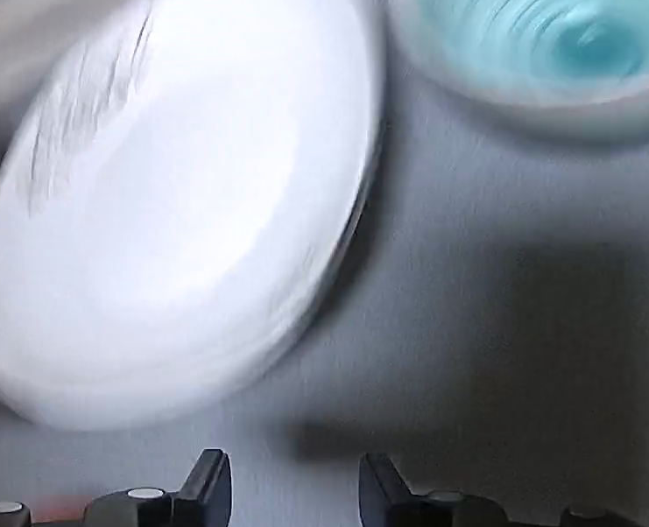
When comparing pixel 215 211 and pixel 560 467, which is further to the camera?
pixel 215 211

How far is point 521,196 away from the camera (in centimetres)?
21.3

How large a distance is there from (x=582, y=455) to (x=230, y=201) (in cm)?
16.9

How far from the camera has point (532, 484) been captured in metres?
0.173

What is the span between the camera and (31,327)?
0.281 metres

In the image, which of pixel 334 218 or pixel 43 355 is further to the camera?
pixel 43 355

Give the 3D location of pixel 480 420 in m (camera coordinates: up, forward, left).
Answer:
(-0.046, 0.189, -0.047)

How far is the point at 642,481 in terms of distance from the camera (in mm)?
159

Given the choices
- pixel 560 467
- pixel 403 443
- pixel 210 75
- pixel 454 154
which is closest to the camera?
pixel 560 467

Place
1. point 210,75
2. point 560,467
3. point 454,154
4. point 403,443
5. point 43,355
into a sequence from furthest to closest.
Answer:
point 210,75
point 43,355
point 454,154
point 403,443
point 560,467

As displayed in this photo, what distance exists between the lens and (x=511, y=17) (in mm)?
227

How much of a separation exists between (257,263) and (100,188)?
0.120m

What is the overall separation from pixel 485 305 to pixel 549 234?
0.031m

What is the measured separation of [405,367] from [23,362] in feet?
0.558

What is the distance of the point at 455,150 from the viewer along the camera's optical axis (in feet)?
0.762

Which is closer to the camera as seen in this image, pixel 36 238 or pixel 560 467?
pixel 560 467

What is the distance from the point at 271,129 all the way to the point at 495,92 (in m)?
0.111

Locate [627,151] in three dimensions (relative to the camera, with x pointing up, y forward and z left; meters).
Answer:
(0.039, 0.200, -0.101)

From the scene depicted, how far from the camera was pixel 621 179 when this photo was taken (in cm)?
19.8

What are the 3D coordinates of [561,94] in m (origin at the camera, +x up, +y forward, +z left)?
(0.048, 0.172, -0.067)

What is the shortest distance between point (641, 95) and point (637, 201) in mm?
44

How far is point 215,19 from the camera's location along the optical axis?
0.989 feet

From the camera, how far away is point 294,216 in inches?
9.47
